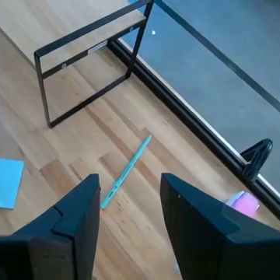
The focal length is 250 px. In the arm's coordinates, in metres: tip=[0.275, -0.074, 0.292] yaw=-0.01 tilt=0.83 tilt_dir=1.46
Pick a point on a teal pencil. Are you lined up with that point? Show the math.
Teal pencil: pixel (126, 171)
Going straight down, the gripper lands at: (92, 243)
Offset right in the image ≈ 0.055 m
Offset up in the image ≈ 0.119 m
Image right, in the arm's axes = (cos(yaw), sin(yaw)) = (cos(-0.01), sin(-0.01)) = (1.000, -0.010)
Image up, in the arm's axes = (-sin(yaw), cos(yaw)) = (0.010, 1.000)
Move = offset right × image right + offset up × image up = 0.055 × (1.000, -0.010) + 0.119 × (0.010, 1.000) = (0.056, 0.118) m
New position = tip + move = (0.275, -0.074) + (0.056, 0.118) = (0.331, 0.044) m
Length of the move = √(0.056² + 0.118²) = 0.131 m
Lined up (within 0.02 m)? 0.131 ≥ 0.02, so no
